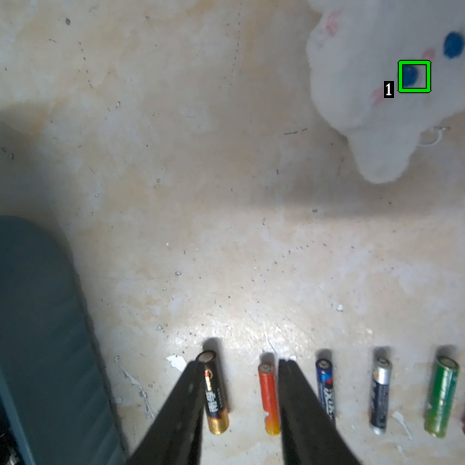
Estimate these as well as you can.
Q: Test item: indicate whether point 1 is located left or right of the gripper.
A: right
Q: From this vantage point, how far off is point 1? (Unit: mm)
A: 93 millimetres
